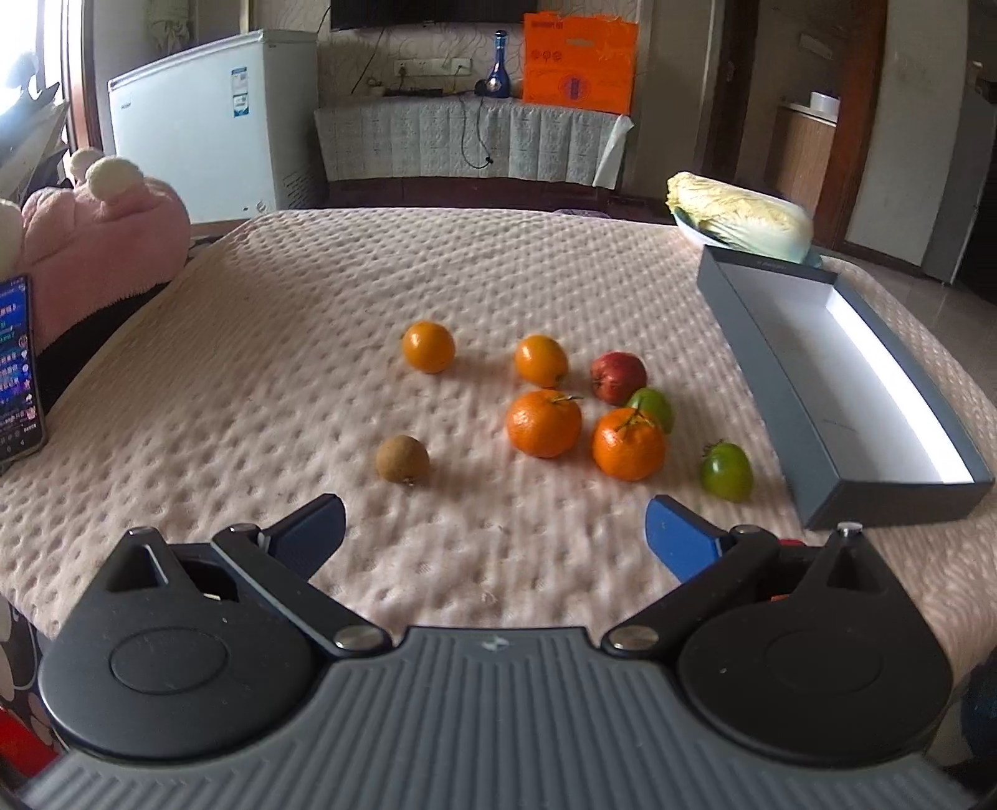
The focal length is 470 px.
Query: Would a ruler show the small fruit at x=427, y=344 as wider than 70 mm?
Result: no
Query: What's the actual width across the orange fruit at x=541, y=420, in mm? Number only.
Result: 40
Query: Quick one: depth of the grey box at x=870, y=445, in mm? Number only.
Result: 256
